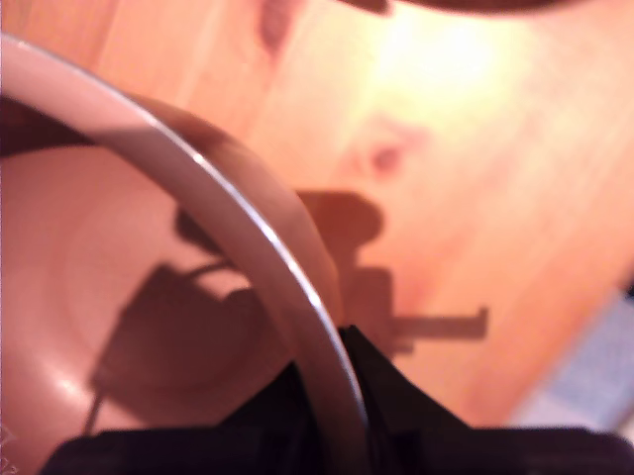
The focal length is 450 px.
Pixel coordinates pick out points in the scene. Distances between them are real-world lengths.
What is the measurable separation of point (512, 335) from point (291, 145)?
6.61 inches

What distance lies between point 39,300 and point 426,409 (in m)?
0.171

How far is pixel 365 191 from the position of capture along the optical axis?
250mm

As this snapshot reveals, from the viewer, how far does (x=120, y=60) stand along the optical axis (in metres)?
0.246

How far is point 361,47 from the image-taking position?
0.232 m

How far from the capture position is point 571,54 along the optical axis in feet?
0.727

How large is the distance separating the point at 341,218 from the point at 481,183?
0.078m

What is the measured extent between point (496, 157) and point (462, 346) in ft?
0.368

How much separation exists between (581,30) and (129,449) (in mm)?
255

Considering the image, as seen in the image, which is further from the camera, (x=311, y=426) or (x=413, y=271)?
(x=413, y=271)

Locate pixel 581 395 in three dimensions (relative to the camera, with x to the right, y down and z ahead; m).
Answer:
(0.156, 0.096, 0.271)

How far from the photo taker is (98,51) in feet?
0.807

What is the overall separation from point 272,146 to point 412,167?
0.078m

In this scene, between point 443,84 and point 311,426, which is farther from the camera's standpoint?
point 443,84

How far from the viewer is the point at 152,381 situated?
0.204 meters

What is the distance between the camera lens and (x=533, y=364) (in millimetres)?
265

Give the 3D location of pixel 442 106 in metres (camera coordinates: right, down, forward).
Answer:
(0.064, -0.068, 0.235)

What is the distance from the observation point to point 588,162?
0.766 ft

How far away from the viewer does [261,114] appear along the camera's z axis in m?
0.246

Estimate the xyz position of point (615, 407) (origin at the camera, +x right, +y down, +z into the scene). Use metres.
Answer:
(0.177, 0.103, 0.270)

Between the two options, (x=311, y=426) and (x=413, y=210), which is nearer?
(x=311, y=426)
